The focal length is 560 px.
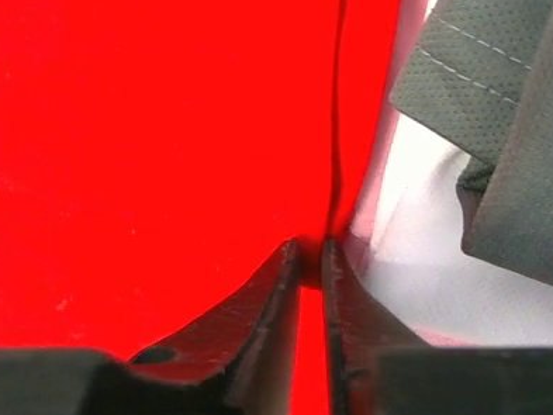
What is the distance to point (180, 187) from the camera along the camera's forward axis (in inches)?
6.36

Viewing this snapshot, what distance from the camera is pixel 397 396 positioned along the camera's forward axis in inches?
1.28

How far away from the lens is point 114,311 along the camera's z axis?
0.188 m

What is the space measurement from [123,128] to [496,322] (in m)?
0.112

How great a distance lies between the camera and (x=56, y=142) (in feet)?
0.553

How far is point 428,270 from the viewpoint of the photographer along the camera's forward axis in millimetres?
125

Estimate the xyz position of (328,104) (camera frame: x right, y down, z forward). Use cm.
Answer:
(1.3, -2.6, 13.8)

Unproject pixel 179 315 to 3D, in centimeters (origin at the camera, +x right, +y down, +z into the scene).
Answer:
(-3.1, 3.5, 18.2)

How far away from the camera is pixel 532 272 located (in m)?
0.097

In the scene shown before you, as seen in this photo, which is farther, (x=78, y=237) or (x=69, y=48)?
(x=78, y=237)

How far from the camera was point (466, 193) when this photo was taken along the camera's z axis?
0.365 ft

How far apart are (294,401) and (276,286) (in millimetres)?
77

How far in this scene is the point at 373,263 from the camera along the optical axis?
132mm

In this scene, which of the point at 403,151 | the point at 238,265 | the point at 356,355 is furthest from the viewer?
the point at 238,265

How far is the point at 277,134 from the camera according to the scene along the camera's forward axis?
146 mm

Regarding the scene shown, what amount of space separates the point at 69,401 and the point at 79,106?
0.141m

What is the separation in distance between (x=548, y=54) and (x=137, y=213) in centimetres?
12.4

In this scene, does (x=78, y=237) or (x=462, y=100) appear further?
(x=78, y=237)

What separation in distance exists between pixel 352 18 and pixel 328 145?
0.105 ft

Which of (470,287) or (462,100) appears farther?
(470,287)

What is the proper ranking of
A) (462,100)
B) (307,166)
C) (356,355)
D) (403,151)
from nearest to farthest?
(356,355) < (462,100) < (403,151) < (307,166)

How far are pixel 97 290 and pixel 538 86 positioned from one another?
15.0 cm

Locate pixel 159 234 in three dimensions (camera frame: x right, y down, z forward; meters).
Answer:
(-0.035, 0.008, 0.170)
